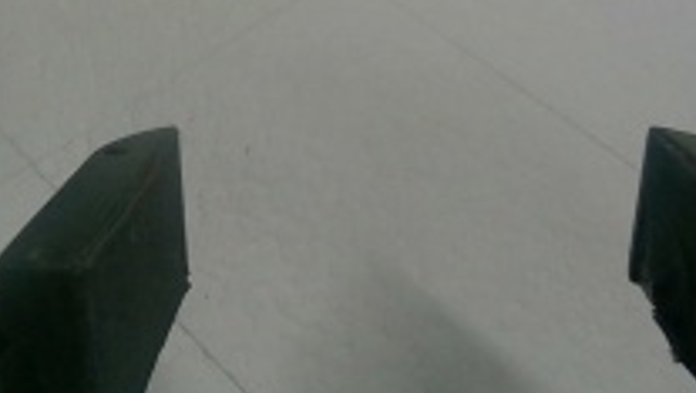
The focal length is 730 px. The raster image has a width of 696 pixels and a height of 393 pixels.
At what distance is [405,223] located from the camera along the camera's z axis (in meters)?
0.148

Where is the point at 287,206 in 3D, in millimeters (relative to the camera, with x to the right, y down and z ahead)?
(-12, 2, 146)

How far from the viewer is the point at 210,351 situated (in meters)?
0.130

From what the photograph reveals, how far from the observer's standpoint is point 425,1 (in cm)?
18.2

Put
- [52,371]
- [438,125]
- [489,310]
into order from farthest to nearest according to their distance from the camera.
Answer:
[438,125] > [489,310] > [52,371]

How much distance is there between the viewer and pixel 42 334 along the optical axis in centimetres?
6.8

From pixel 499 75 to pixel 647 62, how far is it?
1.56 inches

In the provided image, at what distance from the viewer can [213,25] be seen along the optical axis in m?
0.171

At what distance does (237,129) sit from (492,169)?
0.182 ft

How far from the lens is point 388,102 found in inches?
6.44

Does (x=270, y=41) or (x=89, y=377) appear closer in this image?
(x=89, y=377)

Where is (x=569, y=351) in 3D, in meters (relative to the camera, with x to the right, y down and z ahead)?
(0.041, 0.028, 0.137)

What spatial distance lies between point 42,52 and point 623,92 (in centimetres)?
13.5

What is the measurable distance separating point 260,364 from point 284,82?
0.213ft

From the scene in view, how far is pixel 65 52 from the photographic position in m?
0.162

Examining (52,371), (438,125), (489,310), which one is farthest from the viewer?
(438,125)

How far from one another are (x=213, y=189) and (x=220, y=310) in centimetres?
2.6

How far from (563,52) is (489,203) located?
0.051m

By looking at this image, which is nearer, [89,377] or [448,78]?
[89,377]

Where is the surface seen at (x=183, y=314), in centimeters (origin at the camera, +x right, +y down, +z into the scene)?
(-2.9, 2.1, 13.2)

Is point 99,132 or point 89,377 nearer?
point 89,377

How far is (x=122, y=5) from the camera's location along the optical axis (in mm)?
171

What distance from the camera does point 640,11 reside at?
0.190m
